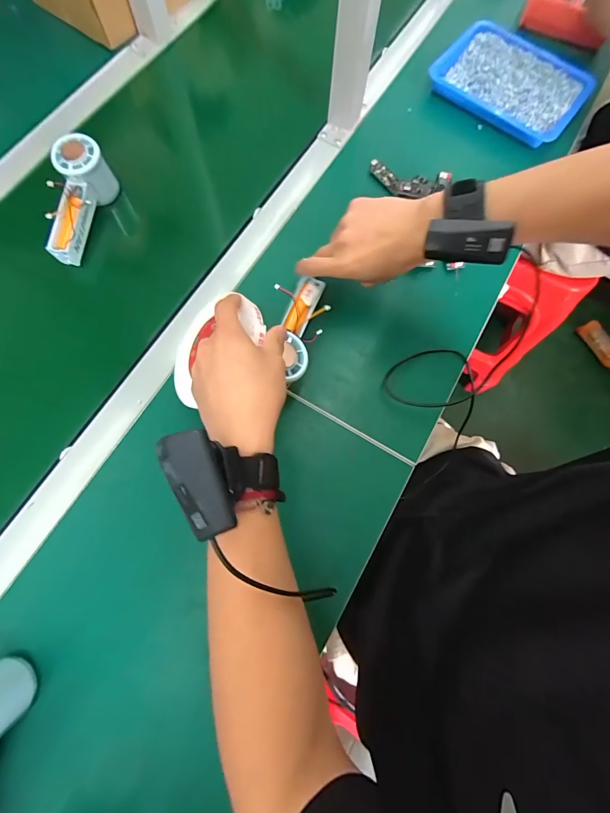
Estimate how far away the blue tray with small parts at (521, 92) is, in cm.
54.4
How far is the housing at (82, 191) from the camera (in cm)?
43.6
